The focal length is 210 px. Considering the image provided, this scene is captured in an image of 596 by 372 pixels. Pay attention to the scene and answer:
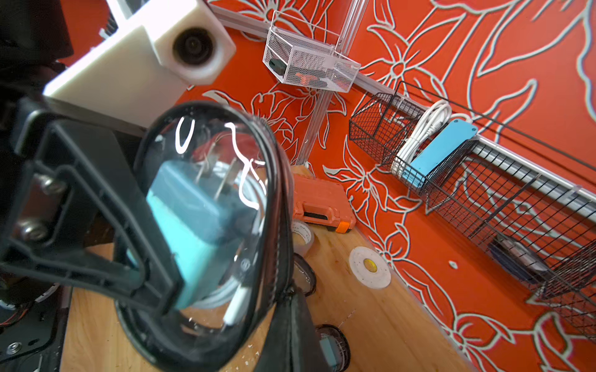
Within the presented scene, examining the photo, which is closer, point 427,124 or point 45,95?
point 45,95

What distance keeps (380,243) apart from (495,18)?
1.920 ft

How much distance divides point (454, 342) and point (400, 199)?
35.6 cm

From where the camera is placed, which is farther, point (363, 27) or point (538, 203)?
point (363, 27)

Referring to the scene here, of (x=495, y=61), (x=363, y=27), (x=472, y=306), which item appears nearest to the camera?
(x=495, y=61)

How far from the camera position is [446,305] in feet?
1.814

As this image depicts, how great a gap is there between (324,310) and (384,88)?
0.576 m

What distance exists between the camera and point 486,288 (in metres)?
0.486

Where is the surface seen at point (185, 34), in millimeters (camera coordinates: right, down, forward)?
(-49, -64, 96)

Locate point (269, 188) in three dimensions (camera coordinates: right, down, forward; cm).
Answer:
(-0.9, 0.2, 8.3)

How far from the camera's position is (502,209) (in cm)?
44.4

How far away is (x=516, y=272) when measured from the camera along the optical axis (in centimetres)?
33.4

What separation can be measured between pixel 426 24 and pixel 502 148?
336mm

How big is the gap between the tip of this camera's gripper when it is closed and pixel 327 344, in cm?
39.9

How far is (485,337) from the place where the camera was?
0.494 m

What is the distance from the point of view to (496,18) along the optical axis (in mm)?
423

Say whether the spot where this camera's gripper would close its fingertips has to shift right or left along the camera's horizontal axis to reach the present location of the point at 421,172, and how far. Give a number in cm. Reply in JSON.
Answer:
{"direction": "right", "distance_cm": 27.3}

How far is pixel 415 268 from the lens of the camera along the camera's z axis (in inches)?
24.05

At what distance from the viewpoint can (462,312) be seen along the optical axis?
0.526 m

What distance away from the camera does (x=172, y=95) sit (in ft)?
0.397

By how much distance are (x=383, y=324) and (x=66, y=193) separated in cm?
60.5

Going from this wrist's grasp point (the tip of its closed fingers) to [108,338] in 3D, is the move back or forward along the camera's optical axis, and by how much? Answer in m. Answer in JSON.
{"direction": "forward", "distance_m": 0.243}

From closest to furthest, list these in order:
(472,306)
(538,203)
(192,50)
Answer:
(192,50)
(538,203)
(472,306)

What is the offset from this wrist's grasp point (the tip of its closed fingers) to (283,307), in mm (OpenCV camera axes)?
(-4, -5, -14)

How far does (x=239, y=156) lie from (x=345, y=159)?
0.741 m

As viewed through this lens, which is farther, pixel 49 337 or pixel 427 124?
pixel 427 124

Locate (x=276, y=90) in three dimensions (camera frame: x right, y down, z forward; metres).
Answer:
(-0.051, -0.296, 0.725)
